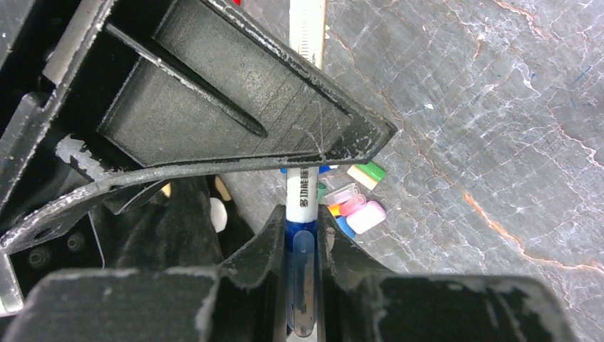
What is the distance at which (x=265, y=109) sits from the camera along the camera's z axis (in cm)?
9.0

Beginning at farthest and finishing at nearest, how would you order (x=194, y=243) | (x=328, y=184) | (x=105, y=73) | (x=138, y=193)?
(x=194, y=243) → (x=328, y=184) → (x=138, y=193) → (x=105, y=73)

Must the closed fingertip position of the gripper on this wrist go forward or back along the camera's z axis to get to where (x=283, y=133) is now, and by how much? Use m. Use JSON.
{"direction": "back", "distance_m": 0.058}

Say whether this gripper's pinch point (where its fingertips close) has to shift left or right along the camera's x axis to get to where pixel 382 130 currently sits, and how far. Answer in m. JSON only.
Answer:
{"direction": "right", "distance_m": 0.023}

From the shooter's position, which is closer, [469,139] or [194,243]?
[469,139]

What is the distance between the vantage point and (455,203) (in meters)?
0.269

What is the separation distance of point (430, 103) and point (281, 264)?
0.670ft

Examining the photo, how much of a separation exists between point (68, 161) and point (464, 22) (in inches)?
9.30

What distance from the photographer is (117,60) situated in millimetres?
85

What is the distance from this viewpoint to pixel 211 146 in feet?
0.307

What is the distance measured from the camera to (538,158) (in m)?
0.220

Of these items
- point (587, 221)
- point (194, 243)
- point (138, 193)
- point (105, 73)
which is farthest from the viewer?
point (194, 243)

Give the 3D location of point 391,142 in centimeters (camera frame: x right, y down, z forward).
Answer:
(7.7, -2.7, 27.8)

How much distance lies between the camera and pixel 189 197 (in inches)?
14.82

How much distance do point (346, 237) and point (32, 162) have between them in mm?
95

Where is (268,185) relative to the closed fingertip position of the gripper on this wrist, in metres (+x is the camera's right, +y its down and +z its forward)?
(-0.047, -0.001, 0.251)

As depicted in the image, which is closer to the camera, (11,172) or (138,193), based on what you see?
(11,172)

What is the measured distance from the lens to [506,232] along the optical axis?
0.256 meters

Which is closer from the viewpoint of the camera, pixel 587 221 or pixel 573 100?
pixel 573 100

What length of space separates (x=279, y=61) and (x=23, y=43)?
0.069m

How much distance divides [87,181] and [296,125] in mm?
71

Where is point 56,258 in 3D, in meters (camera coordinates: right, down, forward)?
(-0.117, 0.041, 0.142)

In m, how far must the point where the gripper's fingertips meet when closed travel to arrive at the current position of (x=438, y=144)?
0.159

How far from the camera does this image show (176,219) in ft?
1.185

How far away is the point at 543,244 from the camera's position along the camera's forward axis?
243 millimetres

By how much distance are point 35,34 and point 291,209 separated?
0.295 feet

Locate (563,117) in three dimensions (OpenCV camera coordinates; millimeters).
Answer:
(170, -36, 202)
